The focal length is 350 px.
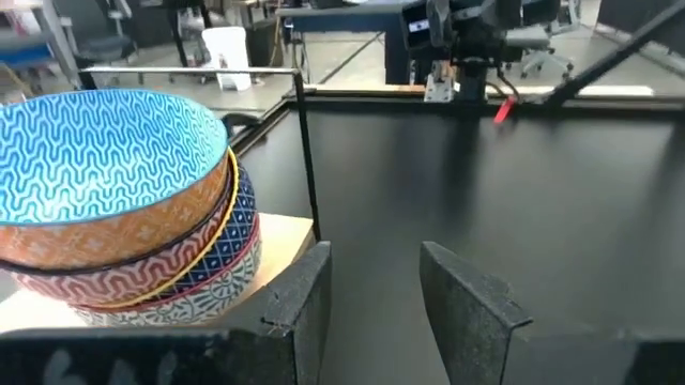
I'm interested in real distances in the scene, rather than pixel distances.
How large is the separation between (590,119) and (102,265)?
69.7 centimetres

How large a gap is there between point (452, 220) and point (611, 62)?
0.464m

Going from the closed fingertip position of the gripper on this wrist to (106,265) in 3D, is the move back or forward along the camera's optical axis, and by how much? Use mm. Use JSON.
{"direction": "forward", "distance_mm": 33}

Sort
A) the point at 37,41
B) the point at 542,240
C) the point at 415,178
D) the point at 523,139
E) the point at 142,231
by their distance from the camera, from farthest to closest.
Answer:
the point at 37,41 → the point at 523,139 → the point at 415,178 → the point at 542,240 → the point at 142,231

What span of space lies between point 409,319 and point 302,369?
0.228m

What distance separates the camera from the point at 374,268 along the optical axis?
0.325 metres

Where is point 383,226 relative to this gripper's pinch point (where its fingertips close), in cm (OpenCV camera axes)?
(3.1, 1.3, 26.8)

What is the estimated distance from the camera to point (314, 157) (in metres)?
0.524

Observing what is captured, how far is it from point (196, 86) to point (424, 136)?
4387 millimetres

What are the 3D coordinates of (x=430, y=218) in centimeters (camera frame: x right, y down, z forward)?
(9.4, 2.5, 38.1)

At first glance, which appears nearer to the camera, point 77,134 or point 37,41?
point 77,134

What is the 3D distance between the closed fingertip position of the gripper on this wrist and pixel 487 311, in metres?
0.047

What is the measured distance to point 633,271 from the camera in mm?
301

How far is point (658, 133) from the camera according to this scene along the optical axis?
0.522m

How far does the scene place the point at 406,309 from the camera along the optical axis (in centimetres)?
28.4

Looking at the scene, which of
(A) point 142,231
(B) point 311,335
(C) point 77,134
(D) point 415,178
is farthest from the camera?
(D) point 415,178

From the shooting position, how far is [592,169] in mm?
444

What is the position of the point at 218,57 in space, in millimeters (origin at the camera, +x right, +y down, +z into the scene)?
(-1420, -1560, 3865)

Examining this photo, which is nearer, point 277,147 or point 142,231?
point 142,231

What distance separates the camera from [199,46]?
4479 millimetres

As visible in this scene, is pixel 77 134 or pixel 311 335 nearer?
pixel 311 335

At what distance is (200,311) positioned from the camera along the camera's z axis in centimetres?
19.2

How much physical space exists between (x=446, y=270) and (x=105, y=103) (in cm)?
21.7

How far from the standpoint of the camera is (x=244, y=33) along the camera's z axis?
3834mm

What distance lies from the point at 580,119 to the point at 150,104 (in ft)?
2.117

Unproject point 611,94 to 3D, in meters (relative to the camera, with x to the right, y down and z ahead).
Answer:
(0.505, -0.193, 0.650)

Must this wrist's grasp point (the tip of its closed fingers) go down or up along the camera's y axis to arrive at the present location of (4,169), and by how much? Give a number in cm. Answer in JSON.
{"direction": "up", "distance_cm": 3.2}
